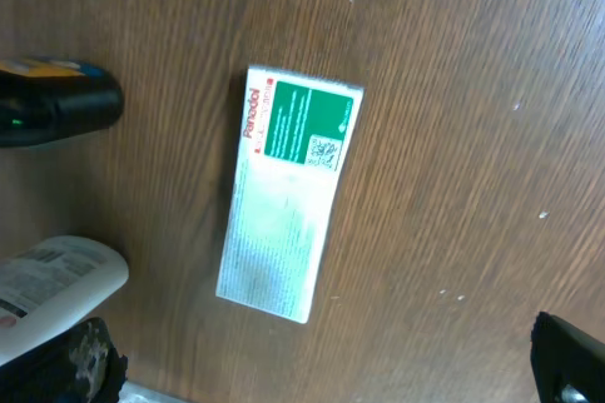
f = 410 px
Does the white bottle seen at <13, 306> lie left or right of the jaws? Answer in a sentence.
In this image, the white bottle seen at <13, 306> sits on the gripper's left.

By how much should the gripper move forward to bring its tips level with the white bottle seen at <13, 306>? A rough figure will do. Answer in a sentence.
The along-axis distance from the fingertips to the white bottle seen at <13, 306> works out to 0.08 m.

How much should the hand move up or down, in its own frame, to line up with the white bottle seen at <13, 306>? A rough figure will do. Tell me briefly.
You'd move 0.05 m down.

